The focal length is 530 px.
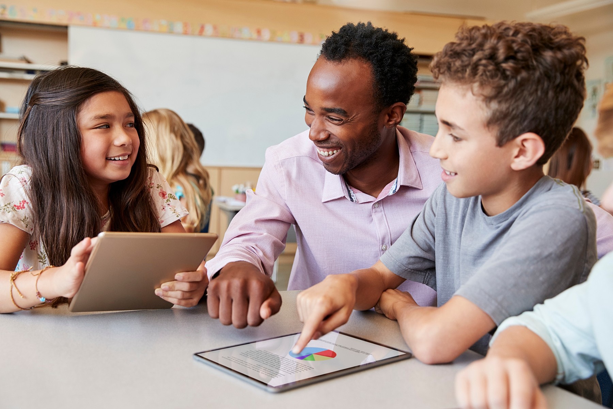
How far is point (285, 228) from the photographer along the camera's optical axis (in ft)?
4.97

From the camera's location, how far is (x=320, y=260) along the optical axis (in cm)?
152

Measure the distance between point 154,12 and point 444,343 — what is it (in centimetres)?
533

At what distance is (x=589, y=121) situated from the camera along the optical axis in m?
6.00

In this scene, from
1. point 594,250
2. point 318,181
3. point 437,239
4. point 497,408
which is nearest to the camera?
point 497,408

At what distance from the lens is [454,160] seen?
2.96 ft

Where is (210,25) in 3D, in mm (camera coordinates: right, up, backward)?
(-991, 1853, -5492)

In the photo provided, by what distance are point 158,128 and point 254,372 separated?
251cm

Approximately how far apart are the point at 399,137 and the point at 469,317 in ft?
3.07

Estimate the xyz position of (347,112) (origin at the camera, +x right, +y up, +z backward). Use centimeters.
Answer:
(11, 25, -144)

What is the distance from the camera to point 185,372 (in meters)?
0.72

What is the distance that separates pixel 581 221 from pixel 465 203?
0.27 m

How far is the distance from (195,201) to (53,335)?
2076 mm

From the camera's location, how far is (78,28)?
5.16 metres

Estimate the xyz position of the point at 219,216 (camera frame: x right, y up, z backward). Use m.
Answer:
(-0.95, -0.13, -5.76)

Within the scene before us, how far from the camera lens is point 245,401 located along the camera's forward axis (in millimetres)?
629

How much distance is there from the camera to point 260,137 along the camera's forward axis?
19.1 ft

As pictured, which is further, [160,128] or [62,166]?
[160,128]

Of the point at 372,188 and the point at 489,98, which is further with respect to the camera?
the point at 372,188

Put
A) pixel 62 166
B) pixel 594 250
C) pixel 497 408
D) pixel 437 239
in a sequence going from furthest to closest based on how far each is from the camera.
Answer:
pixel 62 166
pixel 437 239
pixel 594 250
pixel 497 408

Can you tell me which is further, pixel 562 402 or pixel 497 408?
pixel 562 402

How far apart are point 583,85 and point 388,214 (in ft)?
2.32

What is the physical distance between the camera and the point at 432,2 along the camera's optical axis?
6113 millimetres
